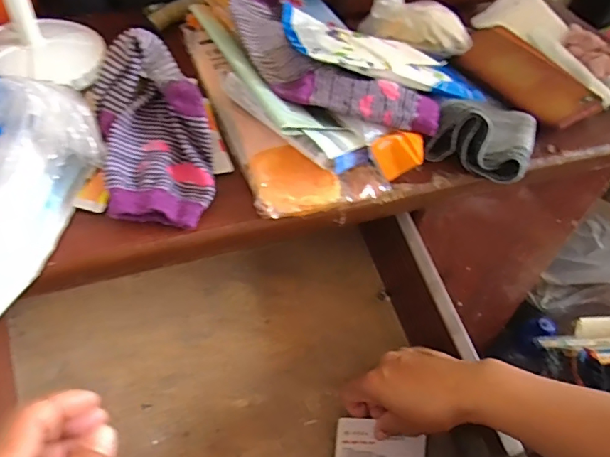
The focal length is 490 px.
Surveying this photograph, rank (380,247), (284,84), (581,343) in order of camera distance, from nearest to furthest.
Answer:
(284,84) → (380,247) → (581,343)

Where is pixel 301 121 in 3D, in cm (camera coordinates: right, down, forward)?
(-0.3, -8.0, 37.0)

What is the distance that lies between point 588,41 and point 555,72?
2.03 inches

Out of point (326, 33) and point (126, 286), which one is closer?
point (326, 33)

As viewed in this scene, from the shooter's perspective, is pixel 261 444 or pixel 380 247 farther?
pixel 380 247

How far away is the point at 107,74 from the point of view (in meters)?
0.36

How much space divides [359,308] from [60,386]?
11.59 inches

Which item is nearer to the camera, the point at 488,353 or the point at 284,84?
the point at 284,84

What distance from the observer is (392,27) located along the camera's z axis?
48.9cm

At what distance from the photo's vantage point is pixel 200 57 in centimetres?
47.2

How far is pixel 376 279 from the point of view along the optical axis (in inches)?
20.98

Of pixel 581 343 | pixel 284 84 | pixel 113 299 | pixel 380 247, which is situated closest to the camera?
pixel 284 84

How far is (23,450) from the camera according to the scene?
23.6 cm

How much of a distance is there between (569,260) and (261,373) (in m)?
0.54

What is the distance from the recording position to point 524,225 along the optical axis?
969mm

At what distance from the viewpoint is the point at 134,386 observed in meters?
0.46

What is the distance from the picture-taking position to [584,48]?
0.49 metres

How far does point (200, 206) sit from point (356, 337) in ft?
0.78

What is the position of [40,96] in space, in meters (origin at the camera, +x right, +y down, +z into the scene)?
(-0.176, -0.088, 0.330)

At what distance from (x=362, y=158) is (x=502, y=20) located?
284mm

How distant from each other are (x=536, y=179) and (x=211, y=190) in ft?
2.33

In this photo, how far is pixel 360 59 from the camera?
1.318ft

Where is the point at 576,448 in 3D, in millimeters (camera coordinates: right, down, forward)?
(181, 146, 325)
